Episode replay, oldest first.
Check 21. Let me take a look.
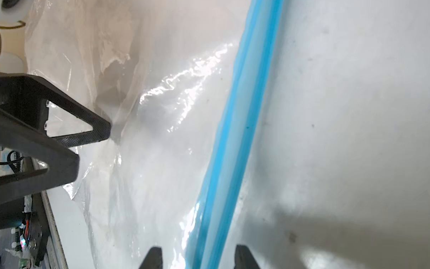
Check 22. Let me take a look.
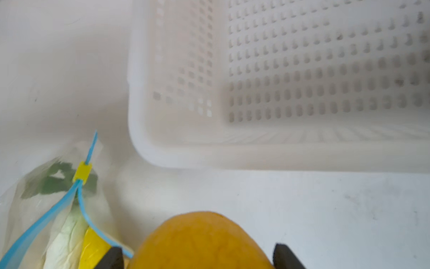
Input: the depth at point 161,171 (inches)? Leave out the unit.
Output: 11.2
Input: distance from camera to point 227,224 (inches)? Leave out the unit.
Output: 3.5
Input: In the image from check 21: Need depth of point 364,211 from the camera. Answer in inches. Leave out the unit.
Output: 3.4
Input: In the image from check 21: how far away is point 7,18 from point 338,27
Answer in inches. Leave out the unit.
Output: 7.7
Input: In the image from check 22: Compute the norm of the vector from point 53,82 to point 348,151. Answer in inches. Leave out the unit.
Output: 18.0
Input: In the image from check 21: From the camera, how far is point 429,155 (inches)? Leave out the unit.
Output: 2.9
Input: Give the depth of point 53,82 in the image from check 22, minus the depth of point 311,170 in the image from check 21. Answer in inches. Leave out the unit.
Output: 11.9
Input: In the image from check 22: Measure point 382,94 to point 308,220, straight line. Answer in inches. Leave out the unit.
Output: 4.6
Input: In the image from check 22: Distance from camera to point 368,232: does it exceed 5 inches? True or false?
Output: true
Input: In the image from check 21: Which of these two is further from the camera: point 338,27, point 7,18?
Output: point 7,18
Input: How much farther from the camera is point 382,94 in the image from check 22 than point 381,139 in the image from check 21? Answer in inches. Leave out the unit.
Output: 5.0
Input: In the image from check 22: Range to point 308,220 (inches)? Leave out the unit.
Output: 8.6
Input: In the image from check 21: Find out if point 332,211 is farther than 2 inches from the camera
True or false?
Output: true
